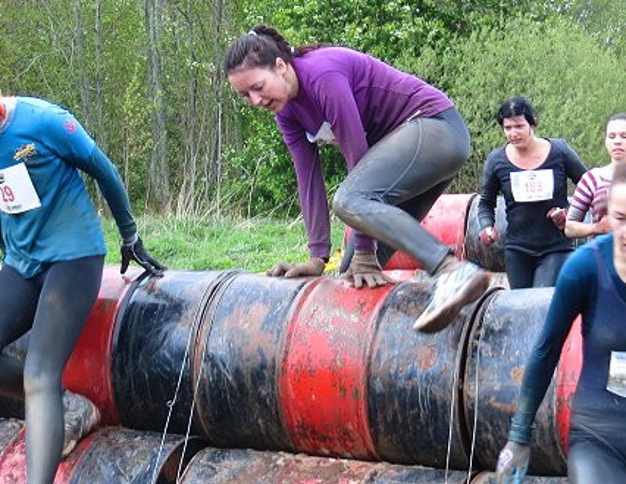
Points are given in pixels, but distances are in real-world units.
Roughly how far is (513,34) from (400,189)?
12.3 m

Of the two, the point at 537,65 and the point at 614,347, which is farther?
the point at 537,65

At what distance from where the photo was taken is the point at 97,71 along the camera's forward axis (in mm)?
20902

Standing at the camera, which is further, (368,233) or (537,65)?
(537,65)

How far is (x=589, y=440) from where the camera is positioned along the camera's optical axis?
3698 millimetres

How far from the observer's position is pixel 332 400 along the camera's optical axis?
4.98m

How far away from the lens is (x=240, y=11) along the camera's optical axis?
2095 centimetres

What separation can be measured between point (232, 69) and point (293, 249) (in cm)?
892

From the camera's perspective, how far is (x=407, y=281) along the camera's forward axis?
17.1 ft

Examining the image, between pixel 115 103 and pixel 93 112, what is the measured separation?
1.40ft

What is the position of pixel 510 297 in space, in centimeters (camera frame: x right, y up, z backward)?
(83, -23, -493)

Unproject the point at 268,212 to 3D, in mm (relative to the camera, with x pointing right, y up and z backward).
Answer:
(-726, 477, -19436)

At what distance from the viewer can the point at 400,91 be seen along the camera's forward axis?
5258 millimetres

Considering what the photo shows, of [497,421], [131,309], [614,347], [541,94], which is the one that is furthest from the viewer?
[541,94]

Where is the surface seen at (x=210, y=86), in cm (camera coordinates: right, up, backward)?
(-179, 274, -2108)

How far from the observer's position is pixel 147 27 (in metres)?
20.8

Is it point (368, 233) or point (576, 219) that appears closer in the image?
point (368, 233)

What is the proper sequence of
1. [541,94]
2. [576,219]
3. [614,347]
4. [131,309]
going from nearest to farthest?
[614,347], [131,309], [576,219], [541,94]

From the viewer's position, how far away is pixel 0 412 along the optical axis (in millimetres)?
5765

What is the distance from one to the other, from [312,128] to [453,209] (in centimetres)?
544

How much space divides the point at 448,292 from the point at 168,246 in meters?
9.62

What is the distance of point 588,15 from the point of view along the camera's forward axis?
26.7 meters

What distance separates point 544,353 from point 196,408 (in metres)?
1.95
